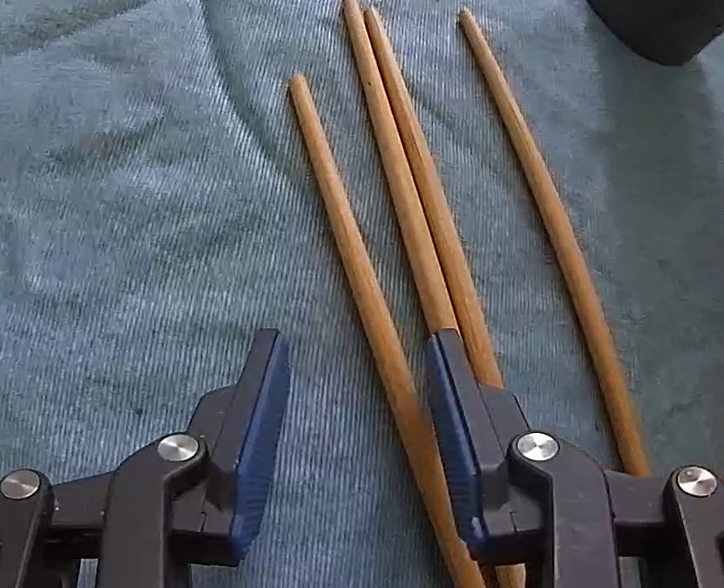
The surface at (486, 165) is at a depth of 16.0 cm.
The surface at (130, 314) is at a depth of 12.4 cm.
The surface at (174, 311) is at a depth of 12.7 cm.
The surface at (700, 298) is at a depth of 16.9 cm.
